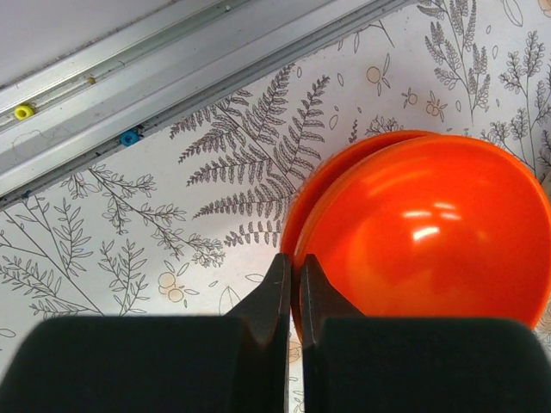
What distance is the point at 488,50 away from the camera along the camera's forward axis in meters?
0.206

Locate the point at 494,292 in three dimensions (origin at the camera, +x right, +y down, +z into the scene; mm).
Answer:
(100, 40, 161)

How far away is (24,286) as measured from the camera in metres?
0.199

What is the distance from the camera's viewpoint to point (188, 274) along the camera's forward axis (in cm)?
21.1

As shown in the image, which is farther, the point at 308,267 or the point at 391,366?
the point at 308,267

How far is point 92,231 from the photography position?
0.648ft

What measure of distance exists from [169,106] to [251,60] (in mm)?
50

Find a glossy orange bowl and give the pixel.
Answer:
[438, 228]

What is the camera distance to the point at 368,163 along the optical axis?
130 millimetres

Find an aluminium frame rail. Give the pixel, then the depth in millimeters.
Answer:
(154,73), 202 millimeters

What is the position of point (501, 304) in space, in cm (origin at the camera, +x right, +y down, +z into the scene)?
(10.2, 4.4, 15.8)

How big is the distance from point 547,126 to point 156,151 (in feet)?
0.786

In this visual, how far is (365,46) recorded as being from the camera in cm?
19.5

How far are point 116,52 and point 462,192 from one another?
185 millimetres

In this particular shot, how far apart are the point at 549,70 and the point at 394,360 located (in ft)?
0.860

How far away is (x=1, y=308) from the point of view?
0.200 meters

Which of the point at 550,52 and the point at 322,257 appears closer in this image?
the point at 322,257

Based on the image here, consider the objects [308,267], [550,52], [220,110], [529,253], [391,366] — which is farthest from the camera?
[550,52]

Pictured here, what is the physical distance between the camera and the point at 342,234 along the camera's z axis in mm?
161
